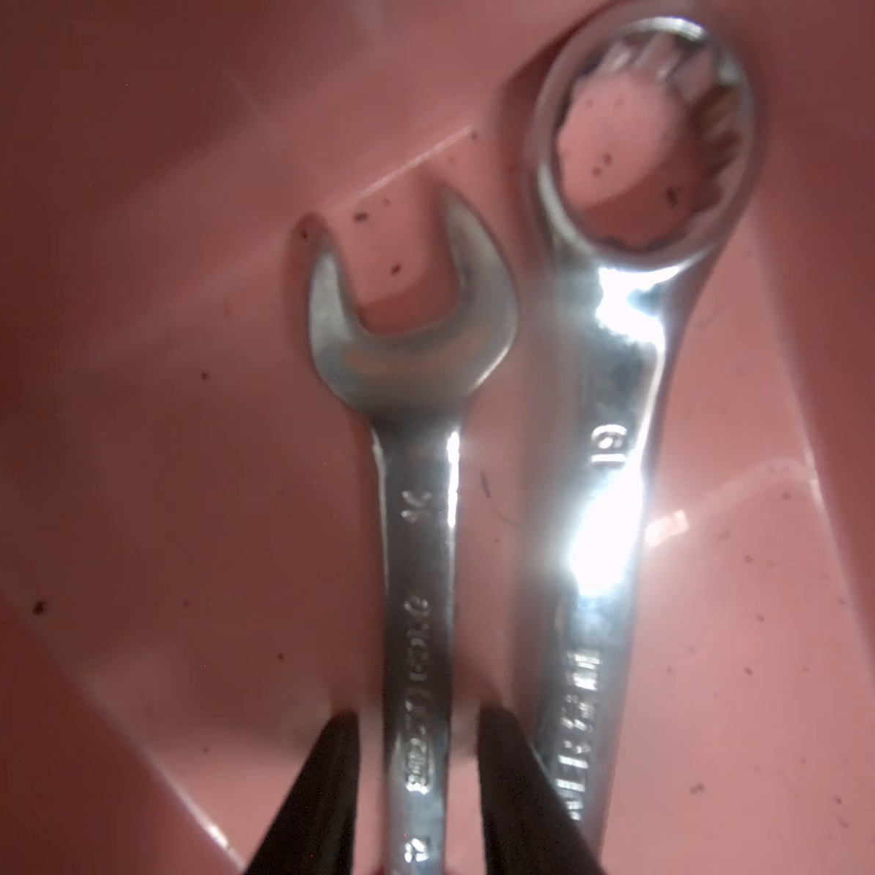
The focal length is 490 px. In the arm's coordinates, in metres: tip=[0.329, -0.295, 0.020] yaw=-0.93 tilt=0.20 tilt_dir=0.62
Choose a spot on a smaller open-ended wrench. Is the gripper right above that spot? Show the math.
Smaller open-ended wrench: pixel (411, 378)
Where the gripper would land: (427, 718)
Error right in the image ≈ -0.003 m
Error up in the image ≈ 0.063 m
Image right, in the arm's axes = (cos(yaw), sin(yaw)) = (cos(-0.93), sin(-0.93)) = (0.598, -0.802)
Image up, in the arm's axes = (-sin(yaw), cos(yaw)) = (0.802, 0.598)
Move = error right * image right + error up * image up = -0.003 * (0.598, -0.802) + 0.063 * (0.802, 0.598) = (0.049, 0.040) m
Target = tip + move = (0.329, -0.295) + (0.049, 0.040) = (0.378, -0.255) m
Distance to move = sqrt(0.049^2 + 0.040^2) = 0.063 m
Lined up (within 0.02 m)? 0.063 >= 0.02, so no
